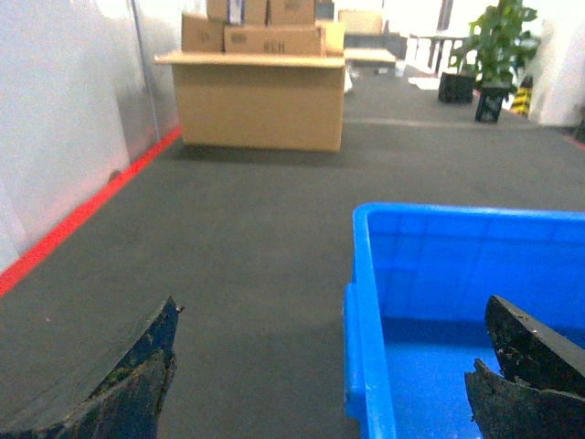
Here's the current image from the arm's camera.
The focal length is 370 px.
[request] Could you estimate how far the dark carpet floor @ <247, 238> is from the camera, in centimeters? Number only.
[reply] 66.1
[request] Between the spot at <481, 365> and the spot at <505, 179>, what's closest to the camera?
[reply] spot at <481, 365>
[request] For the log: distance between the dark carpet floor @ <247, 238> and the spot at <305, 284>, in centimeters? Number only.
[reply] 16.6
